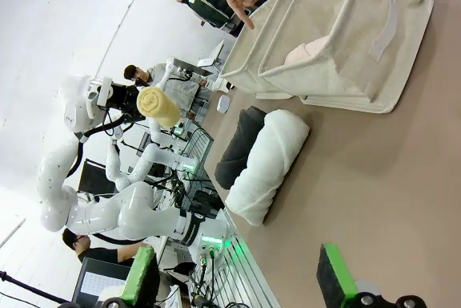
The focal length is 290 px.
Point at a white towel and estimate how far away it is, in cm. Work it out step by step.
Pixel: (281, 138)
Endpoints: (241, 216), (292, 114)
Size in the image = √((292 - 241)² + (216 - 114)²) = 114 px
Real size ≈ 20.4 cm
Depth = focal length × real size / size in the image = 290 × 20.4 / 114 = 51.9 cm
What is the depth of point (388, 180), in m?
0.32
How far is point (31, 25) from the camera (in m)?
3.25
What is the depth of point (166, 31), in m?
4.08
